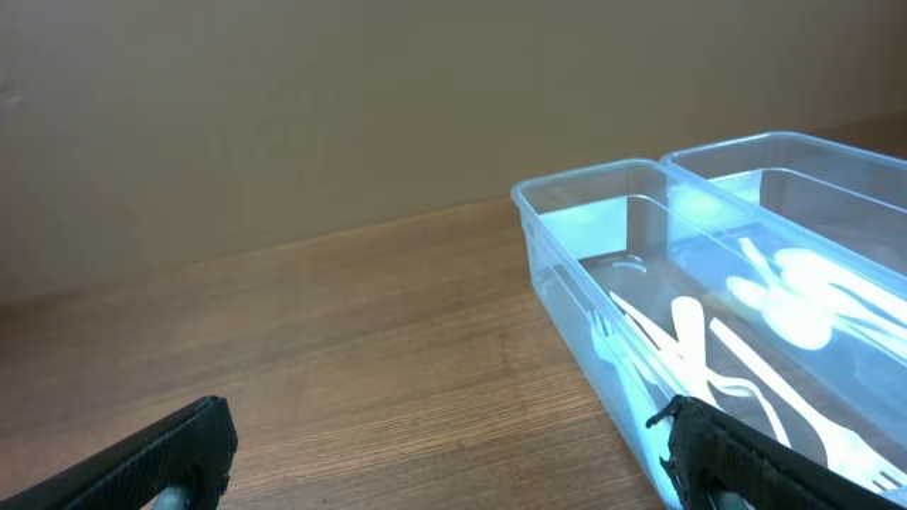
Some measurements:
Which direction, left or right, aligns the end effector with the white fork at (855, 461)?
right
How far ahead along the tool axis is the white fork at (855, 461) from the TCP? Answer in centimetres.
10.4
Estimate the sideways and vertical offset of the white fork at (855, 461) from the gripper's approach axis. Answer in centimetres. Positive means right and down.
21.9, 13.8
